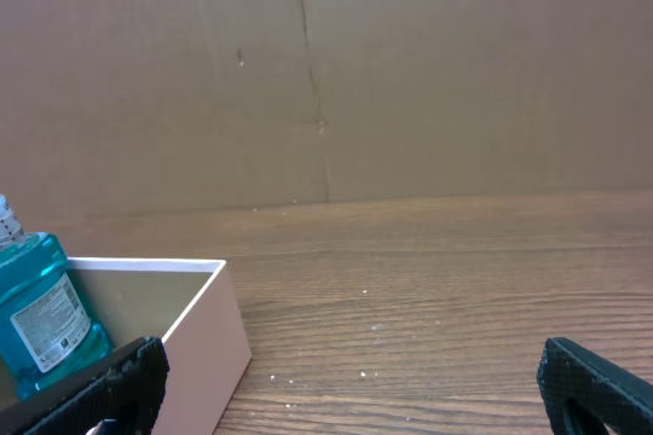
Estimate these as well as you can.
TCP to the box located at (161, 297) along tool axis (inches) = 8.1
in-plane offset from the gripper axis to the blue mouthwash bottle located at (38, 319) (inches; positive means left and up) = 9.2, -4.8
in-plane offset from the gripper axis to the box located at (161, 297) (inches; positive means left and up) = 6.4, -5.3
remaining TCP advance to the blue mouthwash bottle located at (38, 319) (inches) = 6.3
